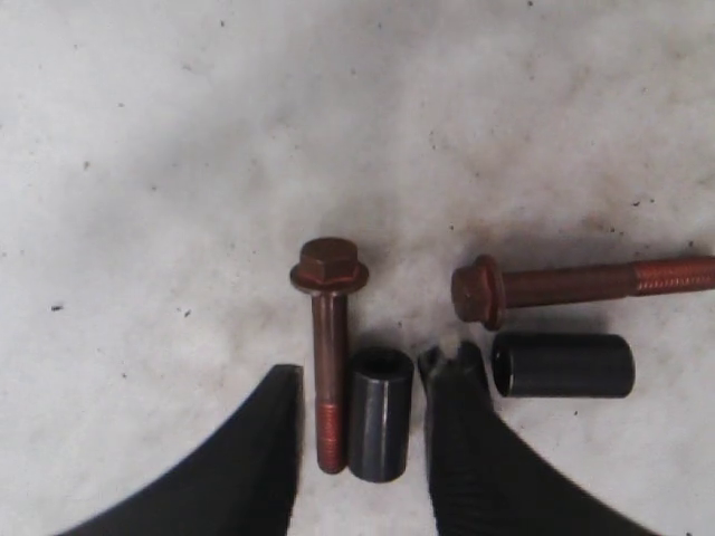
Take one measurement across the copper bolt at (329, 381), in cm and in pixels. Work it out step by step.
Actual span ≈ 6.6 cm
Edge pixels: (329, 238), (329, 472)
Span in the image = 472 − 238 = 234 px
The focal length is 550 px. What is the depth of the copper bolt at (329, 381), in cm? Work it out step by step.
Depth = focal length × actual span / span in the image = 550 × 6.6 / 234 = 15.5 cm
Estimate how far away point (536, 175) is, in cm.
14.5
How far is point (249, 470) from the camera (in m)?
0.074
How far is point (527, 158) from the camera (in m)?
0.143
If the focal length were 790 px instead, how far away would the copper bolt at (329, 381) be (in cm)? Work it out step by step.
Depth = focal length × actual span / span in the image = 790 × 6.6 / 234 = 22.3 cm
